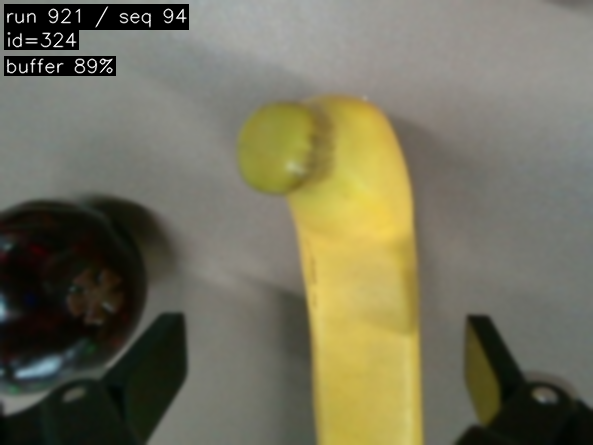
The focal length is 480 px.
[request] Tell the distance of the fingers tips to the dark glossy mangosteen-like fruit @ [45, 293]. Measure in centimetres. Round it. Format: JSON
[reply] {"result_cm": 9}
